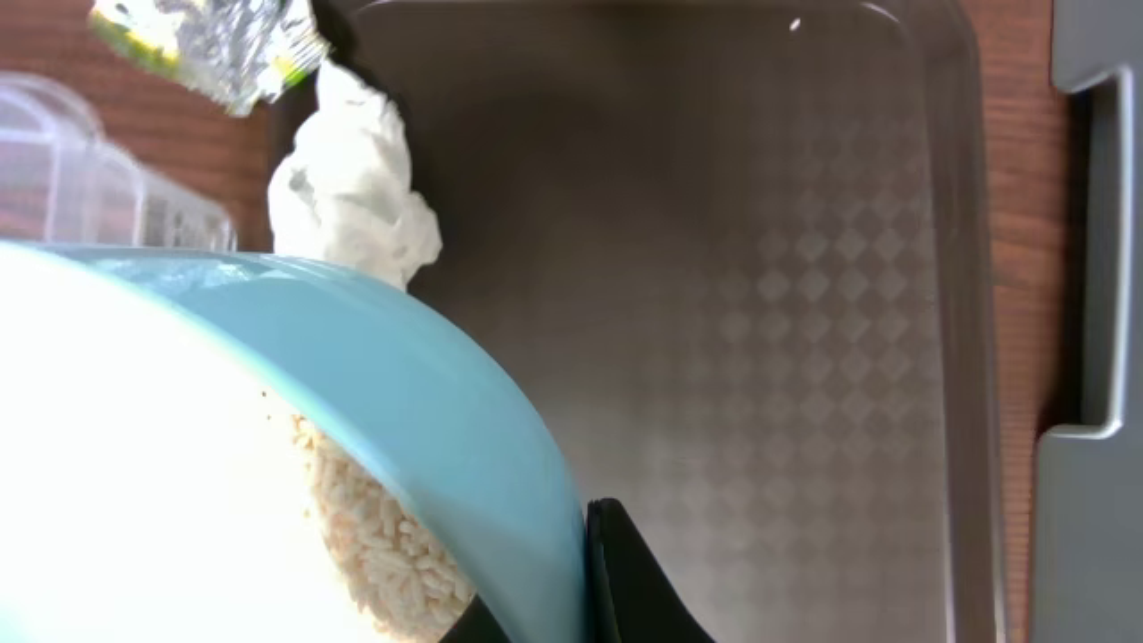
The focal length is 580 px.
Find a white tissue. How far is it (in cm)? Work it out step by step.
Location: (350, 217)
Endpoints: (294, 153), (435, 215)
Span in pixels = √((435 - 294)² + (215 - 153)²) = 154 px
Real span ≈ 5.8 cm
Depth = focal length · real span / span in pixels = 580 · 5.8 / 154 = 21.8 cm
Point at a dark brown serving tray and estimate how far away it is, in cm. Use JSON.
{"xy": [700, 167], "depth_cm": 25.3}
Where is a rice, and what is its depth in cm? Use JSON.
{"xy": [379, 570], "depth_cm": 11.7}
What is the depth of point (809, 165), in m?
0.25
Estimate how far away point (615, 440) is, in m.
0.25
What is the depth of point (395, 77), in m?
0.25
